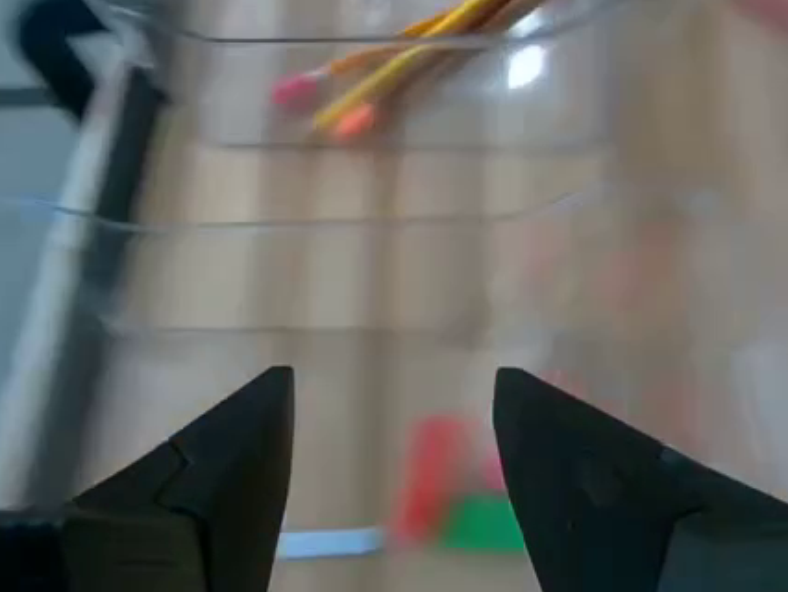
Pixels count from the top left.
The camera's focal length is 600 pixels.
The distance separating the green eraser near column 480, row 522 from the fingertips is 147 mm.
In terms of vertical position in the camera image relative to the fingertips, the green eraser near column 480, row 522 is further down.
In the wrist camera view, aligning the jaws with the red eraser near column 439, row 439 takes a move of 26 mm right and 86 mm down.
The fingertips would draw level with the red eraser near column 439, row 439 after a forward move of 116 mm.
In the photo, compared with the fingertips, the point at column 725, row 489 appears lower.
